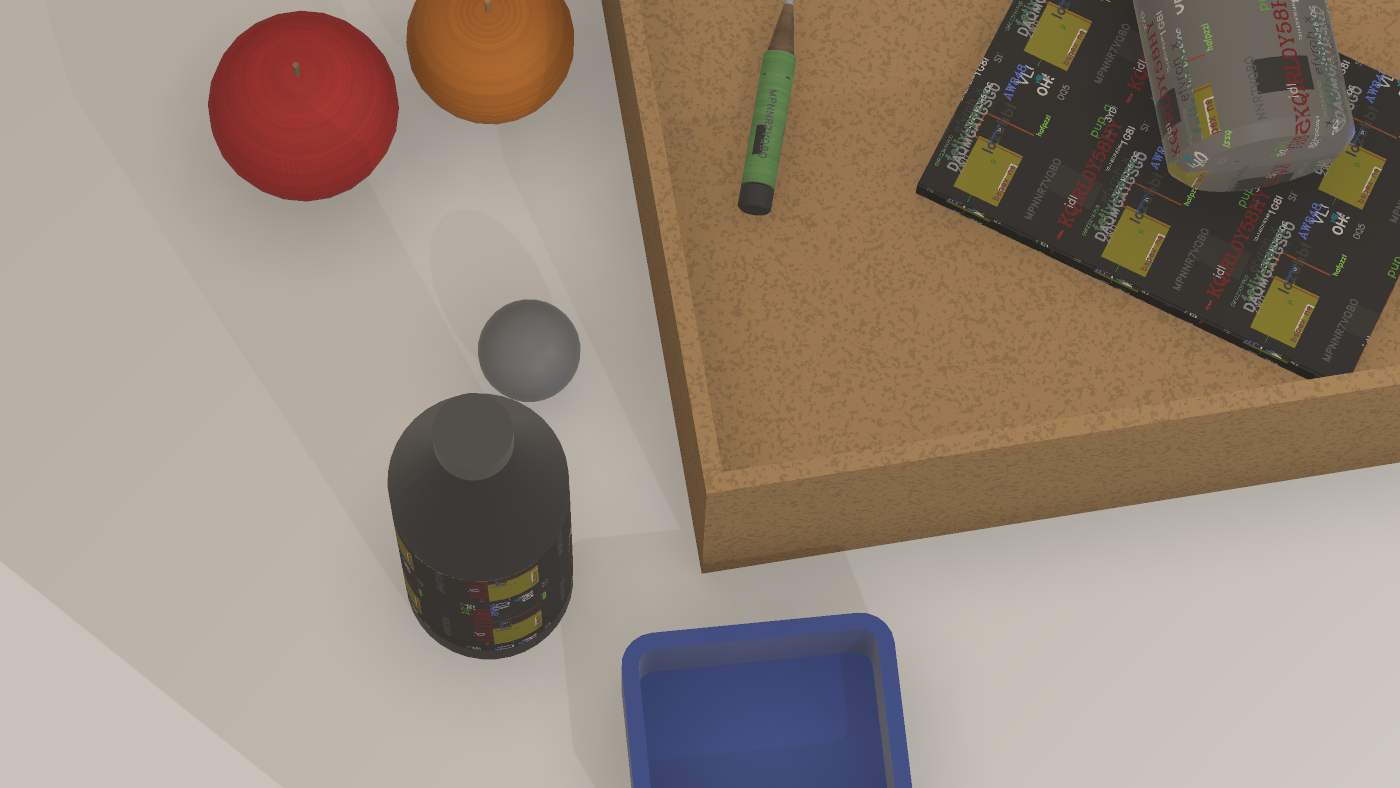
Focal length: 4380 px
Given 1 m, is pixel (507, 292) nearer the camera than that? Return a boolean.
False

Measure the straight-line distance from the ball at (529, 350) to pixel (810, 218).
0.14 m

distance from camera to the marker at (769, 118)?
1.86 m

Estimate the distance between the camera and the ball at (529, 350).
1.80 m

